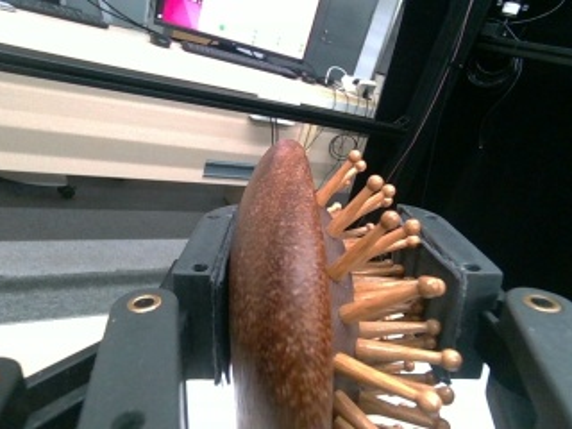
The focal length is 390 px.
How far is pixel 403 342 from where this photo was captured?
88mm

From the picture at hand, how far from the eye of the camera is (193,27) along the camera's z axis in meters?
1.432

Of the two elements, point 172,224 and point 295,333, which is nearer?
point 295,333

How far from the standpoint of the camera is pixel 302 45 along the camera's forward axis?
5.338 ft

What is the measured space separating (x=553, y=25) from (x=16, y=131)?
152.6 cm

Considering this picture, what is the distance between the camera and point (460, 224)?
4.425 feet

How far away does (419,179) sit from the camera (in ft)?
4.383

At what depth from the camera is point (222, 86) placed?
1.242 meters

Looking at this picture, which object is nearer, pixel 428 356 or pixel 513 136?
pixel 428 356

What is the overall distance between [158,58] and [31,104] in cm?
36.7

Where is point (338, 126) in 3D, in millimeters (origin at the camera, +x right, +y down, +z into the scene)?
(155, -262, 1150)

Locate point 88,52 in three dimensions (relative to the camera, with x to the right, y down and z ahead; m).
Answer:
(-0.530, -0.433, 1.023)

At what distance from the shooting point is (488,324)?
7.7cm

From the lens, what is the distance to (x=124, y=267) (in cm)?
136.2

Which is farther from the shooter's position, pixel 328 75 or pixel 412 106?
pixel 328 75

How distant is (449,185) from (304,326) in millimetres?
1441

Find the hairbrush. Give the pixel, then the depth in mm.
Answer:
[279,295], 68 mm

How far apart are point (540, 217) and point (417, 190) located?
1.222 feet
